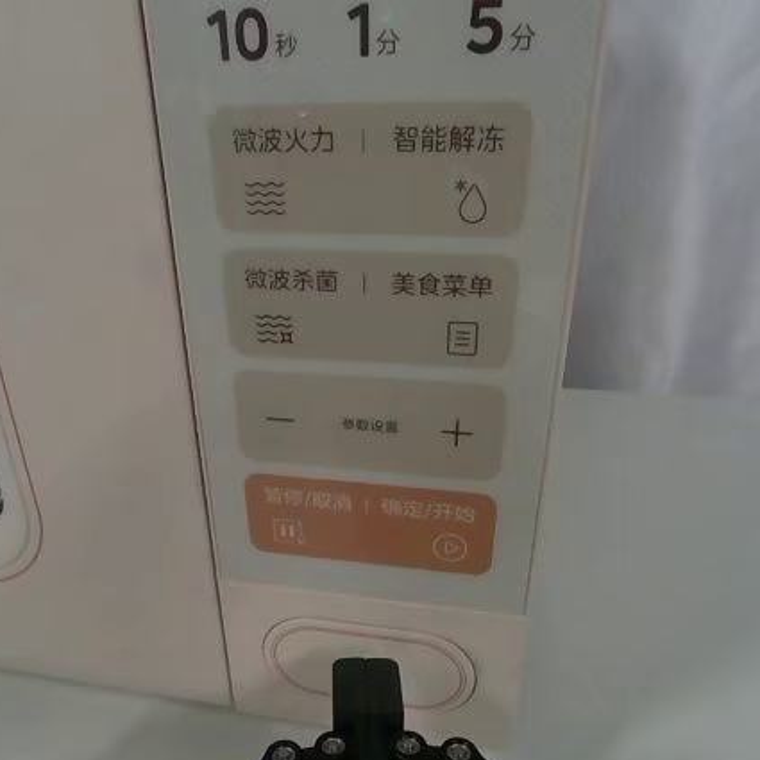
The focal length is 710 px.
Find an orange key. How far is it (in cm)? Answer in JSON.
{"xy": [371, 523], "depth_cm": 16.6}
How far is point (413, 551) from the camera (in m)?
0.17
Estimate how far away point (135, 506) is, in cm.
18.0
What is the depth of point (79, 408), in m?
0.17
